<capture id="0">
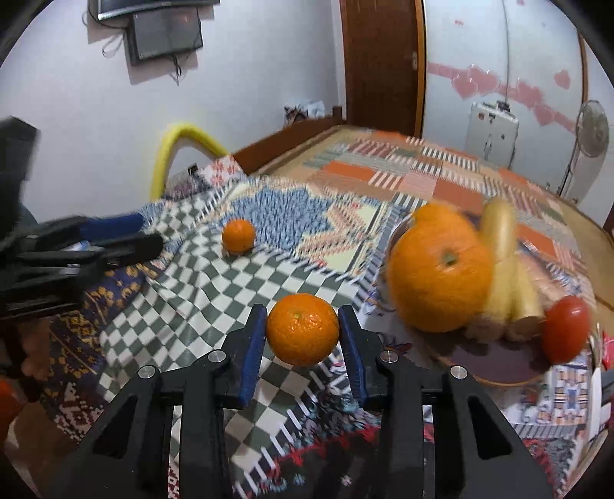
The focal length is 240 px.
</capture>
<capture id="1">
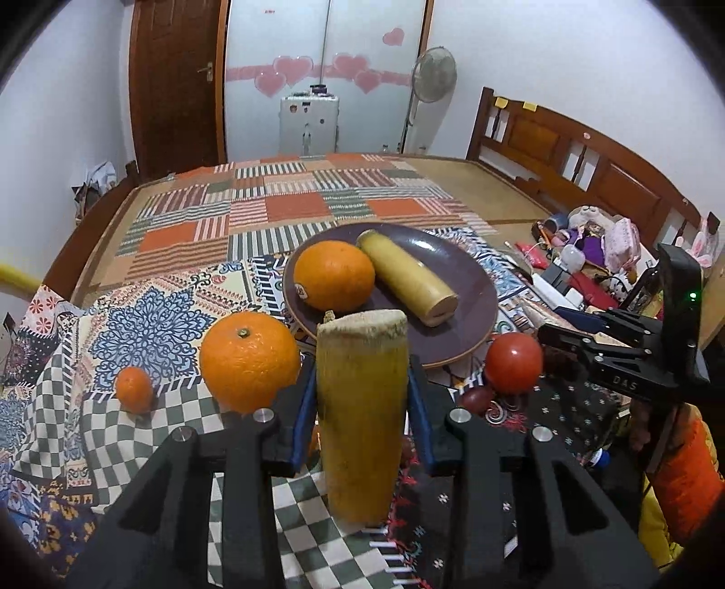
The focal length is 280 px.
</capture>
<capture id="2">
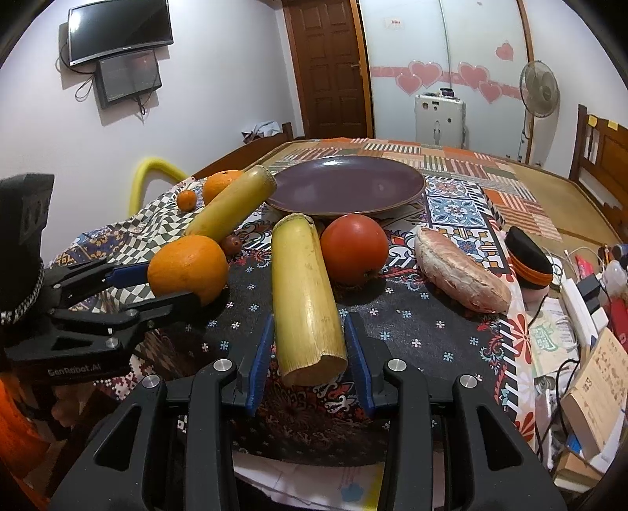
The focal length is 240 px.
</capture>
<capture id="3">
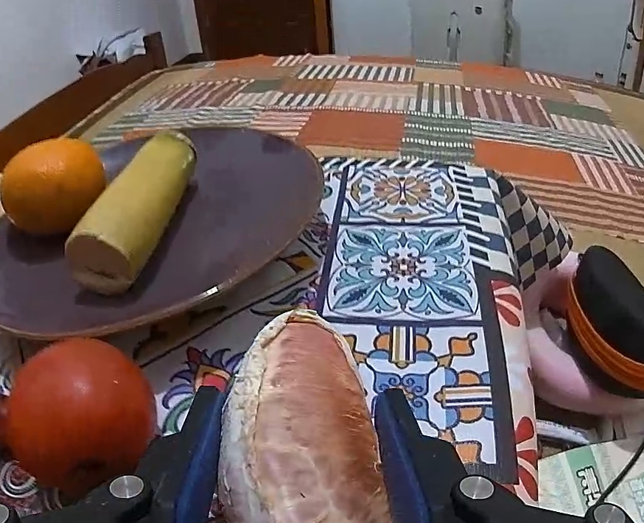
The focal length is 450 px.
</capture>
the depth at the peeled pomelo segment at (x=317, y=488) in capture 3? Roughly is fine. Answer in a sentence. Measured from the camera, the peeled pomelo segment at (x=317, y=488) in capture 3 is 9 centimetres away.
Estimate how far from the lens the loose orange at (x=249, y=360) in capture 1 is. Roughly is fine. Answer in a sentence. The range from the camera to the loose orange at (x=249, y=360) in capture 1 is 14 centimetres.
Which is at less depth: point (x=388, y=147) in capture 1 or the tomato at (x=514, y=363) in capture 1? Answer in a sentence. Point (x=388, y=147) in capture 1 and the tomato at (x=514, y=363) in capture 1 differ in depth, and the closer of them is the tomato at (x=514, y=363) in capture 1.
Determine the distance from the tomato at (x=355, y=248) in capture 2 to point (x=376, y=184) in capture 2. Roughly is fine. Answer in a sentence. The distance of the tomato at (x=355, y=248) in capture 2 from point (x=376, y=184) in capture 2 is about 16 centimetres.
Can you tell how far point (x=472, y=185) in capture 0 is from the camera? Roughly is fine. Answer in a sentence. From the lens, point (x=472, y=185) in capture 0 is about 68 centimetres away.
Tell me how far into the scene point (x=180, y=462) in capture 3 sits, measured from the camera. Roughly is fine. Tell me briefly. The depth of point (x=180, y=462) in capture 3 is 8 centimetres.
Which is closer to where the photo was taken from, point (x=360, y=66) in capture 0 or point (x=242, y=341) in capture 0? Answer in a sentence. Weighing point (x=360, y=66) in capture 0 against point (x=242, y=341) in capture 0 for camera distance, the nearer is point (x=242, y=341) in capture 0.
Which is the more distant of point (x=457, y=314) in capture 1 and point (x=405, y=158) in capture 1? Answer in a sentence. Comparing point (x=405, y=158) in capture 1 and point (x=457, y=314) in capture 1, the more distant object is point (x=405, y=158) in capture 1.
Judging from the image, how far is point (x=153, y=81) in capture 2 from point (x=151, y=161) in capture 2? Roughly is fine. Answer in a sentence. Taking depth into account, point (x=153, y=81) in capture 2 and point (x=151, y=161) in capture 2 are 50 centimetres apart.
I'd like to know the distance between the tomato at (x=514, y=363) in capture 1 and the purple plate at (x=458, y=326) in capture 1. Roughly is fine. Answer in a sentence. The straight-line distance between the tomato at (x=514, y=363) in capture 1 and the purple plate at (x=458, y=326) in capture 1 is 6 centimetres.
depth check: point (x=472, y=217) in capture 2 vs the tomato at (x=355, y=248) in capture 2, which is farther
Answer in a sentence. Of point (x=472, y=217) in capture 2 and the tomato at (x=355, y=248) in capture 2, the more remote from the camera is point (x=472, y=217) in capture 2.
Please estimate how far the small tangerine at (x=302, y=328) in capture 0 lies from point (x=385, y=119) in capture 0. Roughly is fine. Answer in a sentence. A straight line from the small tangerine at (x=302, y=328) in capture 0 to point (x=385, y=119) in capture 0 would be 279 centimetres long.
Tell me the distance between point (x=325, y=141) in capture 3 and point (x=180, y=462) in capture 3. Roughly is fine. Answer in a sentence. The 3D distance between point (x=325, y=141) in capture 3 and point (x=180, y=462) in capture 3 comes to 72 centimetres.
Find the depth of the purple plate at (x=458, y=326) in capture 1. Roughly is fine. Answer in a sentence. The distance between the camera and the purple plate at (x=458, y=326) in capture 1 comes out to 22 centimetres.
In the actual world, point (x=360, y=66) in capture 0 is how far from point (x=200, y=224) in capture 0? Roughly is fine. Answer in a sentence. The real-world distance between point (x=360, y=66) in capture 0 and point (x=200, y=224) in capture 0 is approximately 273 centimetres.
